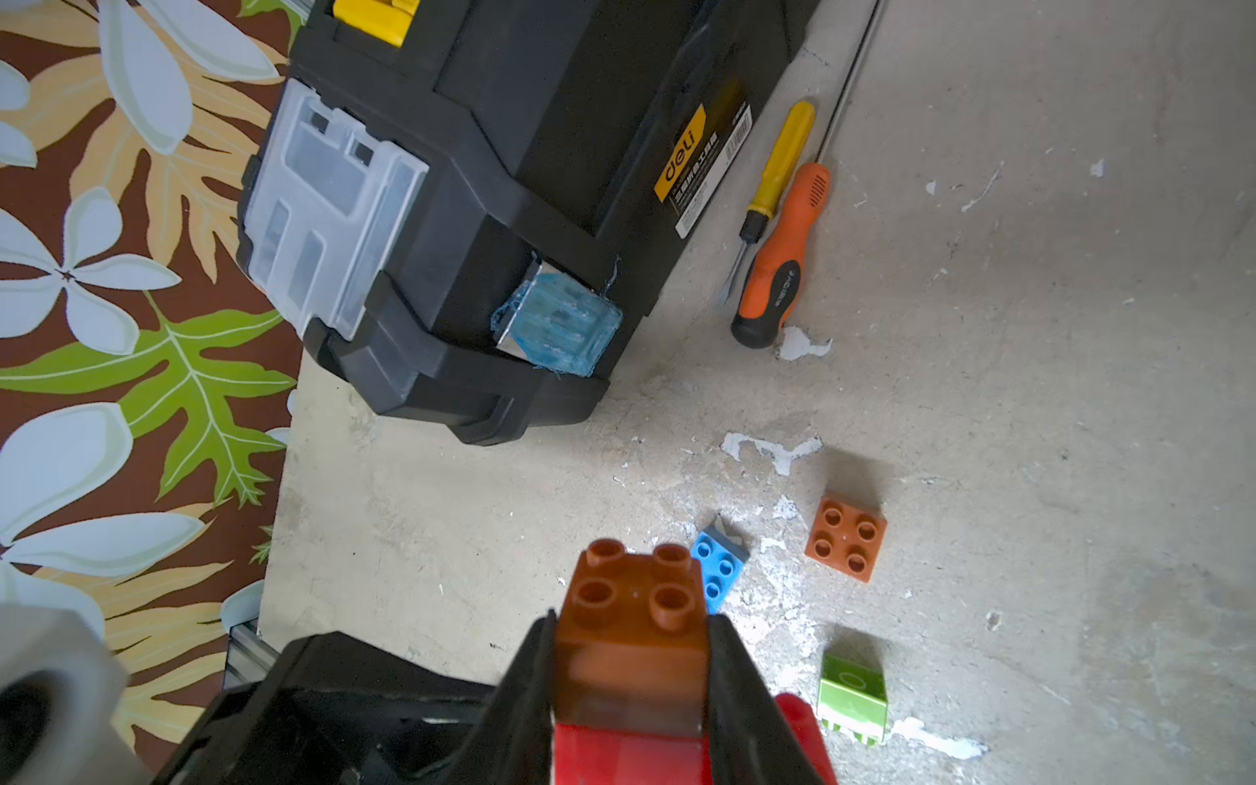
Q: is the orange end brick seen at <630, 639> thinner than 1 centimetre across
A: no
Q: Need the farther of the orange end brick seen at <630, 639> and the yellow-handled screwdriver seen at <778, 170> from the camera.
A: the yellow-handled screwdriver
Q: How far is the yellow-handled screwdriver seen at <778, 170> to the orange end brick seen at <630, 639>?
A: 28.2 centimetres
